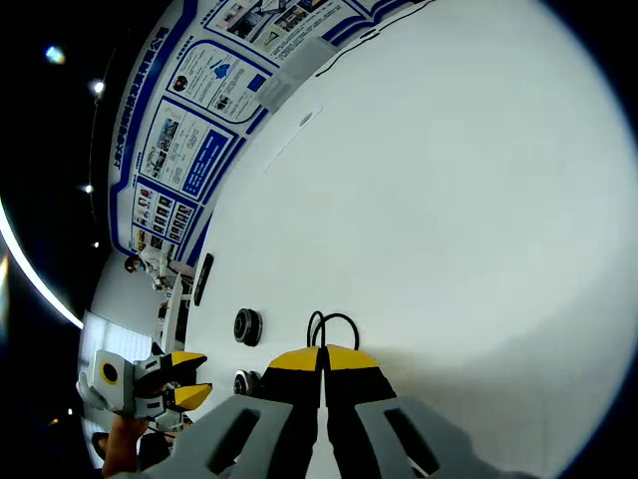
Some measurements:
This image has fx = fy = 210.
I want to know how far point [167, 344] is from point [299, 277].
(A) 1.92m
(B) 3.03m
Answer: A
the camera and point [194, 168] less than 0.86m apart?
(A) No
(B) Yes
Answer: A
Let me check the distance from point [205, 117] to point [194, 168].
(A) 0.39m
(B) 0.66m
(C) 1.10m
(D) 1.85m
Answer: B
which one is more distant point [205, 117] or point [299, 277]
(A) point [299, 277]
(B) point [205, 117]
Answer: B
